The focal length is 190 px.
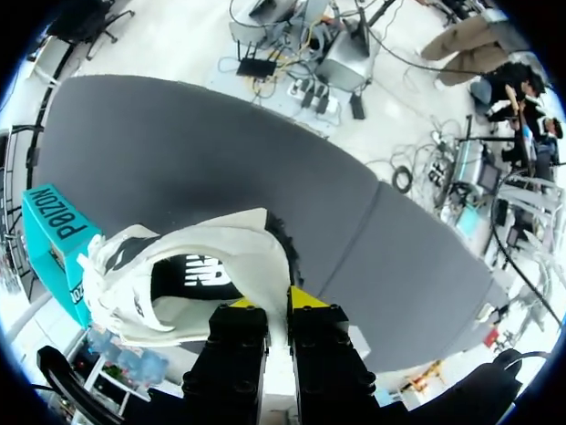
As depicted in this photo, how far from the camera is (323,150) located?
0.348 m

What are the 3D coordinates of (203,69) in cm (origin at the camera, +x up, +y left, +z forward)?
(89.2, 48.9, 87.9)

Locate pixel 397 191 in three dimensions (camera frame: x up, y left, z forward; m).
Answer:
(0.047, -0.261, 0.380)

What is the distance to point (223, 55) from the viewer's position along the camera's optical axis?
81.1 centimetres

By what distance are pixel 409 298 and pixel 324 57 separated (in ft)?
3.779

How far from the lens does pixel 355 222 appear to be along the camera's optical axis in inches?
15.16

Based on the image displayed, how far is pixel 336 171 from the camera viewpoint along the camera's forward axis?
1.176 feet

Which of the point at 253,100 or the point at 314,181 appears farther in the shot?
the point at 253,100

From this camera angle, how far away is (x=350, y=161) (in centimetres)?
35.7

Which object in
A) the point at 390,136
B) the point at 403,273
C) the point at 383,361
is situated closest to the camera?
the point at 403,273

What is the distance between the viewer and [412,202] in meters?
0.389

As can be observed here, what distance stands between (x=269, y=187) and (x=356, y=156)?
3.084 feet

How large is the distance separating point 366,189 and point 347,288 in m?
0.238

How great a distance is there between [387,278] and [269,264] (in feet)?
1.483

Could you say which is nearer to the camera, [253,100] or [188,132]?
[188,132]

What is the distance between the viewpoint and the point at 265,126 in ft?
1.083

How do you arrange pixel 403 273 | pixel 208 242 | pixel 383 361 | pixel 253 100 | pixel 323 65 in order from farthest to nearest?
pixel 253 100 > pixel 323 65 > pixel 383 361 > pixel 403 273 > pixel 208 242

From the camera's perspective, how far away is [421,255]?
427mm

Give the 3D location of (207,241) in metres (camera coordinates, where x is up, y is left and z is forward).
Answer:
(-0.017, 0.046, 0.110)

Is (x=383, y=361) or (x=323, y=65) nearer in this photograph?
(x=383, y=361)

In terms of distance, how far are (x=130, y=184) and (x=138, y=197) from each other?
1.49 inches

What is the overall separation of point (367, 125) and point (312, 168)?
0.985 m

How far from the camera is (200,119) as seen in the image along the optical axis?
1.033 ft
